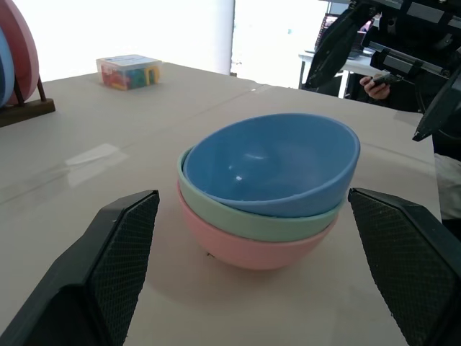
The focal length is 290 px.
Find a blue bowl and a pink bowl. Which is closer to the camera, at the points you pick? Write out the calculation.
Blue bowl: pixel (276, 165), depth: about 27.3 cm
Pink bowl: pixel (243, 252), depth: about 18.8 cm
Compare the depths: 18.8 < 27.3
Answer: pink bowl
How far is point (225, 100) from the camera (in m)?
0.644
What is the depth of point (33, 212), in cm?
28.7
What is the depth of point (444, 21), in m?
0.184
